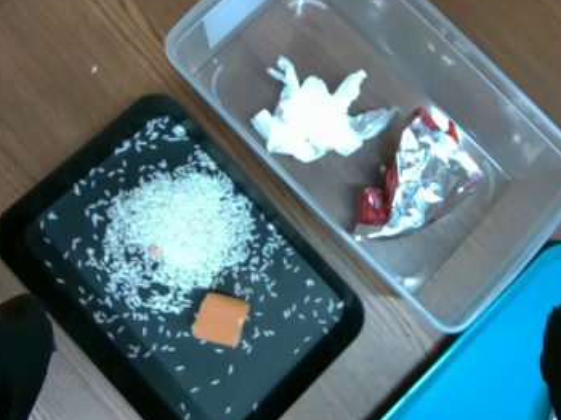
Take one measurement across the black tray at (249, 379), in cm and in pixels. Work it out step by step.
Real size ≈ 19.8 cm
Edge pixels: (91, 359), (268, 201)
Size in the image = √((268 - 91)² + (359 - 201)²) = 237 px
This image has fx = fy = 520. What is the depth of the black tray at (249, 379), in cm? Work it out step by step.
Distance from the camera = focal length × real size / size in the image = 520 × 19.8 / 237 = 43.4 cm
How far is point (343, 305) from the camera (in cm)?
46.7
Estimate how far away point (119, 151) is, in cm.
47.1
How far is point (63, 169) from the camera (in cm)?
45.1
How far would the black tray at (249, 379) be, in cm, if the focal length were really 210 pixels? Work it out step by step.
Distance from the camera = focal length × real size / size in the image = 210 × 19.8 / 237 = 17.5 cm
